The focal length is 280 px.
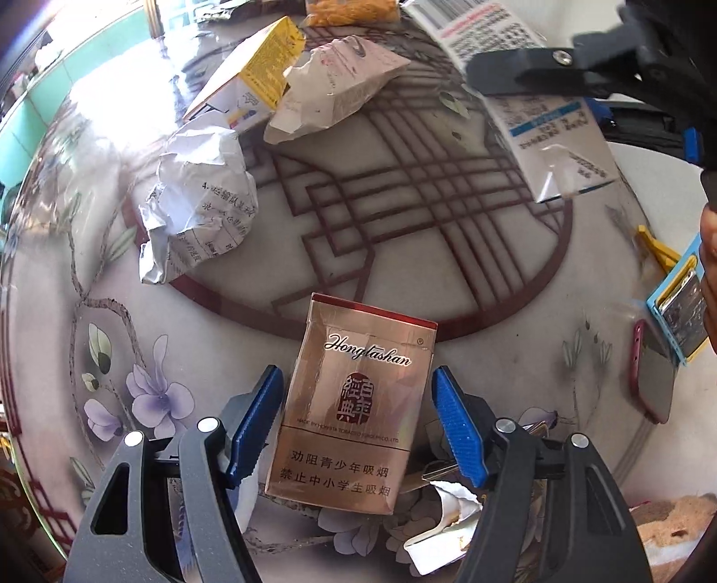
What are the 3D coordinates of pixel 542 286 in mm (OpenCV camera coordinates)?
(126, -11, 160)

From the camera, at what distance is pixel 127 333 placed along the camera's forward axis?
0.113 m

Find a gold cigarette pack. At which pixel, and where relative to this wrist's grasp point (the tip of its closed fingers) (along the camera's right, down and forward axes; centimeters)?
[356,404], offset (-0.1, 0.3, -3.3)

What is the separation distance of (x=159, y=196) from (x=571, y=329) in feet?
0.855

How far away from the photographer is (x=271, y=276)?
0.439ft

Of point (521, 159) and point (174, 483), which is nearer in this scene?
point (521, 159)

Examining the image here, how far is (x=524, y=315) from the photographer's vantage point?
5.97 inches

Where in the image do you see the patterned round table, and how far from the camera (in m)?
(426, 251), 0.151 m

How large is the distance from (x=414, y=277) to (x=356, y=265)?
3.2 centimetres

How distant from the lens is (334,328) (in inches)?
4.13

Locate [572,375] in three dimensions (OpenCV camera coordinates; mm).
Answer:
(151, 52, 148)

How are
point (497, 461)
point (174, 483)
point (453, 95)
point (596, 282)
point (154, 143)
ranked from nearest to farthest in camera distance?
1. point (497, 461)
2. point (174, 483)
3. point (154, 143)
4. point (596, 282)
5. point (453, 95)

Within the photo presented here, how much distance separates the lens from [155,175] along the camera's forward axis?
139 mm

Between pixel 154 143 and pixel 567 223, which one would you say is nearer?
pixel 154 143

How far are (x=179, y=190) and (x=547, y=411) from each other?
0.775ft

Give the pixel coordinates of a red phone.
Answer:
[650,377]

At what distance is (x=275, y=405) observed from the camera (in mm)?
103

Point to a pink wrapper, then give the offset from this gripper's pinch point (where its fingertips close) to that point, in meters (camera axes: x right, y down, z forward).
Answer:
(341, 85), offset (-0.010, -0.154, -0.013)

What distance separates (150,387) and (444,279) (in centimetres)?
17.1

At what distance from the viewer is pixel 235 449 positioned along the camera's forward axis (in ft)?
0.218

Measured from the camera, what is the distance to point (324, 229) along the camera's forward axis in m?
0.145

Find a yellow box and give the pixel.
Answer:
(253, 74)
